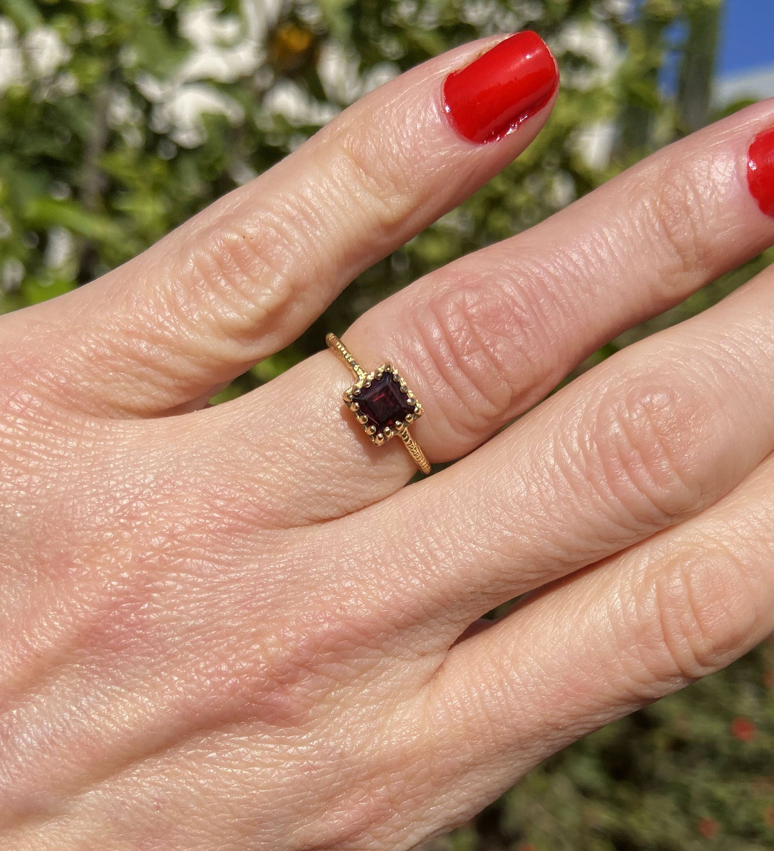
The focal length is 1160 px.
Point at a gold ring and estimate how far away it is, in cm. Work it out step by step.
Pixel: (381, 402)
Edges: (330, 334), (429, 471)
Size in the image = sqrt((429 - 330)**2 + (471 - 334)**2) = 169 px
True size ~ 1.8 cm
Depth = focal length * true size / size in the image = 1160 * 1.8 / 169 = 12.4 cm
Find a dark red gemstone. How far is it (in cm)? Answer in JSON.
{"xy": [383, 402], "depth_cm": 12.0}
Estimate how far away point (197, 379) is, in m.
0.13
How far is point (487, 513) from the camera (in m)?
0.12
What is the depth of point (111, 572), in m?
0.12
